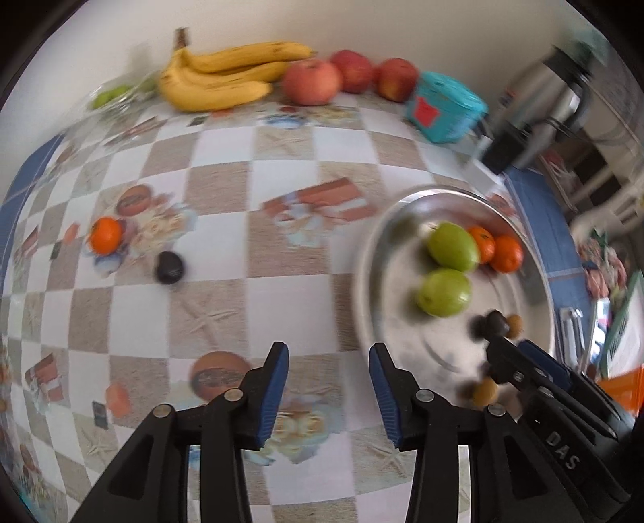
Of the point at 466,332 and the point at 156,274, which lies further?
the point at 466,332

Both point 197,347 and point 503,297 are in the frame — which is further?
point 503,297

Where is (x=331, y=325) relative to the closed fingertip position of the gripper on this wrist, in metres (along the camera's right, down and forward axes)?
(0.004, -0.003, 0.052)

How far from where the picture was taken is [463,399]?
0.177m

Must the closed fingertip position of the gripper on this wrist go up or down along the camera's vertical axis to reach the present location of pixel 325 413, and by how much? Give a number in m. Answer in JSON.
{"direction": "down", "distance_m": 0.059}

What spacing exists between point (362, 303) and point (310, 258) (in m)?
0.062

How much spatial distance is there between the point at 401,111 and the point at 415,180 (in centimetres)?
15.4

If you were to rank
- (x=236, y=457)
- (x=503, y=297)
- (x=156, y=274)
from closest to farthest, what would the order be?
(x=236, y=457), (x=156, y=274), (x=503, y=297)

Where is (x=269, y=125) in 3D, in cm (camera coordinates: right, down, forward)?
(-6.6, -18.1, 23.8)

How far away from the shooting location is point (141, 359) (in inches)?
5.89

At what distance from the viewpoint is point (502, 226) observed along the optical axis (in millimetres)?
216

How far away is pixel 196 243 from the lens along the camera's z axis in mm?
186

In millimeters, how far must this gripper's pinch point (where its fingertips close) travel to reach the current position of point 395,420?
64

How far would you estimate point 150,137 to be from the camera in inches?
8.46

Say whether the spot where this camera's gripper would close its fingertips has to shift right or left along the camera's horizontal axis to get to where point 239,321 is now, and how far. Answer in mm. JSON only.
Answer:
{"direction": "left", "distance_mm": 64}

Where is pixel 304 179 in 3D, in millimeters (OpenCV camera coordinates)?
(-20, -98, 219)

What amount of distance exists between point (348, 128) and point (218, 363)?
28.2 centimetres

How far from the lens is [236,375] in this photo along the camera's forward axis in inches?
6.33

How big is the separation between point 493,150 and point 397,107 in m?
0.164

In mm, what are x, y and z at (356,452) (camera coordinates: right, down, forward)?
(22, 128, 154)

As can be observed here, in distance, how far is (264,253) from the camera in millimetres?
192

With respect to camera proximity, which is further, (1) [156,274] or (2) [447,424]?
(1) [156,274]

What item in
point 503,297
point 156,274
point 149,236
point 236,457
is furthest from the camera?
point 503,297

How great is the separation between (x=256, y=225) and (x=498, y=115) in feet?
1.442

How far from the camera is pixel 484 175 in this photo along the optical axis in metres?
0.243

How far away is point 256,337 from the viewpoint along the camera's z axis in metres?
0.172

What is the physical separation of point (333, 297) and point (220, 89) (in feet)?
0.949
